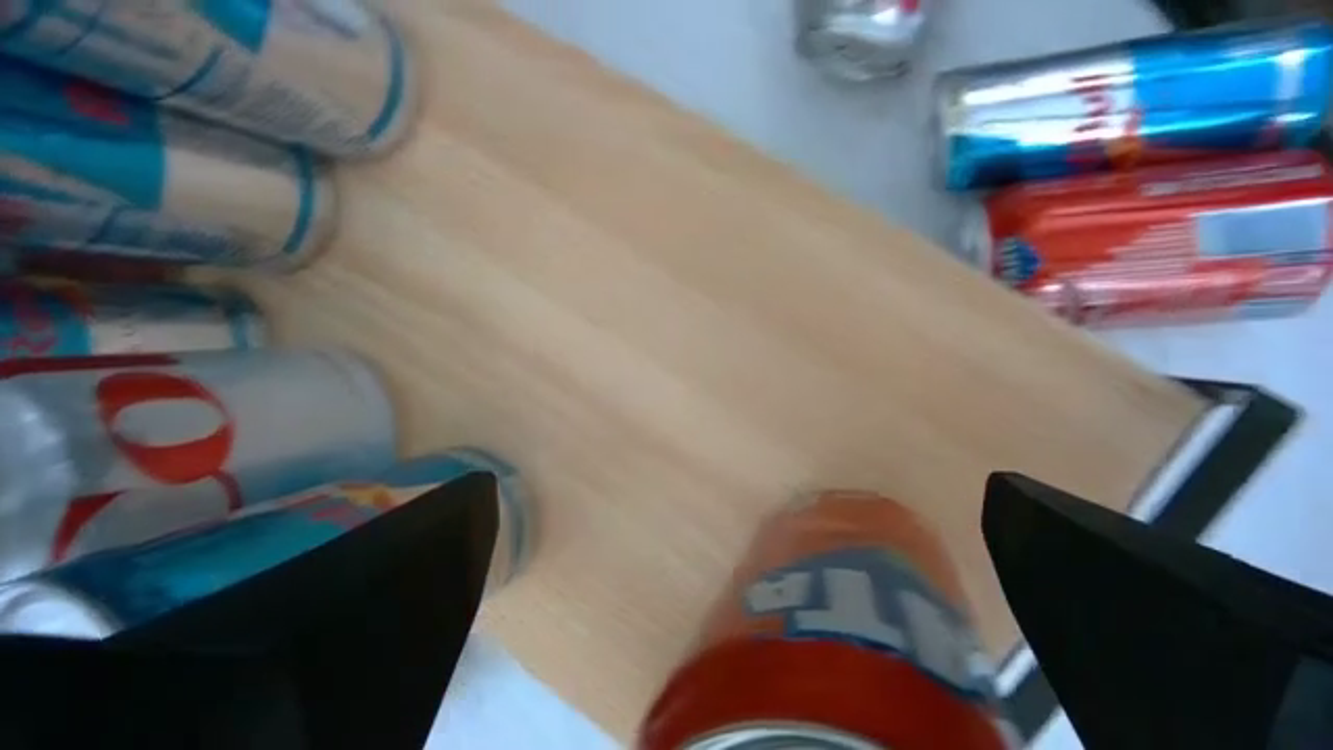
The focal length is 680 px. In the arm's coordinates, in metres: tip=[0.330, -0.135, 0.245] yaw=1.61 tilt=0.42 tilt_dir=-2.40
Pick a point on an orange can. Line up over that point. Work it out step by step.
Orange can: pixel (852, 613)
Spot straight below the gripper: (800, 432)
Error right in the picture: about 0.018 m
Error up in the picture: about -0.021 m
Picture right, in the arm's axes = (cos(yaw), sin(yaw)) = (cos(1.61), sin(1.61)) = (-0.039, 0.999)
Picture up, in the arm's axes = (-sin(yaw), cos(yaw)) = (-0.999, -0.039)
Move = error right * picture right + error up * picture up = 0.018 * (-0.039, 0.999) + (-0.021) * (-0.999, -0.039) = (0.020, 0.019) m
New position = tip + move = (0.330, -0.135) + (0.020, 0.019) = (0.350, -0.116) m
Length of the move = sqrt(0.020^2 + 0.019^2) = 0.028 m
Lined up to begin with (within 0.02 m)? 0.028 >= 0.02, so no
